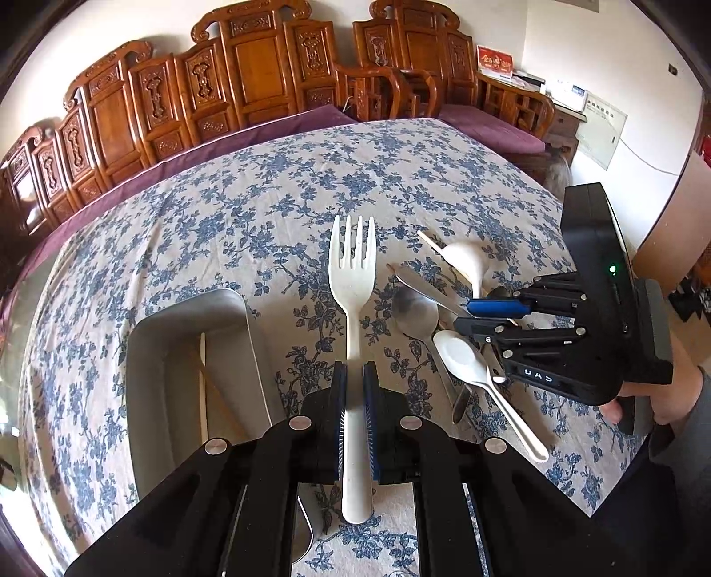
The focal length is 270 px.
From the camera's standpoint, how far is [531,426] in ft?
0.60

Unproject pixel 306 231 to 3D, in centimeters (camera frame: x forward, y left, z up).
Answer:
(32.3, 6.0, 8.7)

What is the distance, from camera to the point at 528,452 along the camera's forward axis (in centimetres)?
16.9

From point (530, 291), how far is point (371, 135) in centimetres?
48.7

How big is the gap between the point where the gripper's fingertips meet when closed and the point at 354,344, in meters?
0.02

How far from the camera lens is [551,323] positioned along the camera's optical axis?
24.0 cm

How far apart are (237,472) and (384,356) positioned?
0.17 m

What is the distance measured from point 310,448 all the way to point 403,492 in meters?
0.14

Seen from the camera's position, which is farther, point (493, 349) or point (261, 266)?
point (261, 266)

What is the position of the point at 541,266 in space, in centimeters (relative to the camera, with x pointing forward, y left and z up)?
(28.7, -23.7, 4.6)

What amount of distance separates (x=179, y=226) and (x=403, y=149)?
424 millimetres

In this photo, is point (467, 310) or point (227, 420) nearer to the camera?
point (227, 420)

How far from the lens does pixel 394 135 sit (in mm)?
516

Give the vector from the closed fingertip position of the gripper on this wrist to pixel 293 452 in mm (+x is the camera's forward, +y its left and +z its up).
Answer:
(-62, 17, -8)

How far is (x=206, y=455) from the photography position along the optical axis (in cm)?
6.1

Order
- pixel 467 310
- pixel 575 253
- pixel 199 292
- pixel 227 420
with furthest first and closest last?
1. pixel 199 292
2. pixel 467 310
3. pixel 227 420
4. pixel 575 253

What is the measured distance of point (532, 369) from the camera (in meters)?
0.14

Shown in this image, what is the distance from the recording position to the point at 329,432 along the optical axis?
7.8 centimetres

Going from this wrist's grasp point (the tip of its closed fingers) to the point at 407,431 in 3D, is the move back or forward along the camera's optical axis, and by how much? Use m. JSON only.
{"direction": "back", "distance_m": 0.055}

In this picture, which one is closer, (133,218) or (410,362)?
(410,362)

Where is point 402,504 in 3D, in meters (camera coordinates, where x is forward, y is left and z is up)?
(0.157, -0.034, -0.147)

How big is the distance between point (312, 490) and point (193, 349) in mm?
168

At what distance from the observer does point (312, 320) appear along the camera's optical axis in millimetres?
251

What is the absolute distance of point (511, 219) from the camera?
13.40 inches

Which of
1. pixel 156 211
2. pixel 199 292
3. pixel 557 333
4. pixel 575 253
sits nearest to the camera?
pixel 575 253

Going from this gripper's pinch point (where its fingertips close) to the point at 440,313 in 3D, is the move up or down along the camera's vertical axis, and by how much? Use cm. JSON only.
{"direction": "up", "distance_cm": 2.4}

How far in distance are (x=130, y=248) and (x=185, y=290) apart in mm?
198
